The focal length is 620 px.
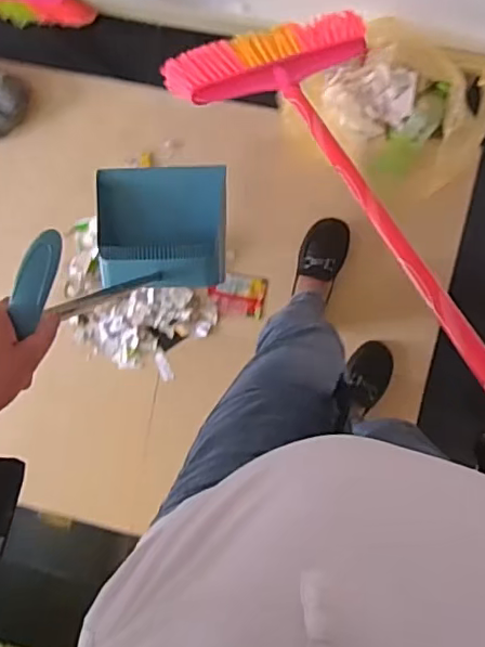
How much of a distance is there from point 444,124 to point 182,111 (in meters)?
0.55

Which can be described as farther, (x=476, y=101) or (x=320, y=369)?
(x=476, y=101)

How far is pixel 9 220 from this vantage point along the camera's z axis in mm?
1486

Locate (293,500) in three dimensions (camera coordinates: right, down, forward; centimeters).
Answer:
(3.0, 10.3, 37.1)

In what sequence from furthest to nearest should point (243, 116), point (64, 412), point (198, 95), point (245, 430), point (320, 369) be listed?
point (64, 412) > point (243, 116) > point (198, 95) > point (320, 369) > point (245, 430)

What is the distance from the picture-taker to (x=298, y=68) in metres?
0.88

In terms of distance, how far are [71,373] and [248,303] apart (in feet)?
1.48

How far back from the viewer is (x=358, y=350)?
1360 mm

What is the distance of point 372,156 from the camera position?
51.27 inches

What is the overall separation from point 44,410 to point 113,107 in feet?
2.33

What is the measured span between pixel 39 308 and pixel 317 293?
809mm

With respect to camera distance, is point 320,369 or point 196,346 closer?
point 320,369

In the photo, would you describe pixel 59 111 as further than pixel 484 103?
Yes

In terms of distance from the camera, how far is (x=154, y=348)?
1.46m

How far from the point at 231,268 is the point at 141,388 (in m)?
0.36

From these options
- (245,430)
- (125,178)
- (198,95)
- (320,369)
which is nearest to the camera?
(245,430)

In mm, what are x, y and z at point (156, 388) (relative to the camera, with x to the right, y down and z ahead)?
(-203, 151, 1480)

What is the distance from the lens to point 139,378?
148.2cm

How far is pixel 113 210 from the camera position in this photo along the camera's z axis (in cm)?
116.9

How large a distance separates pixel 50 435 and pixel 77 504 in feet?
0.57

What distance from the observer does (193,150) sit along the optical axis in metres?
1.38

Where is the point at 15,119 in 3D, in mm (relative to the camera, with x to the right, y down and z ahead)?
(-515, -464, 1393)

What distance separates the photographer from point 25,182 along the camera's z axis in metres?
1.45
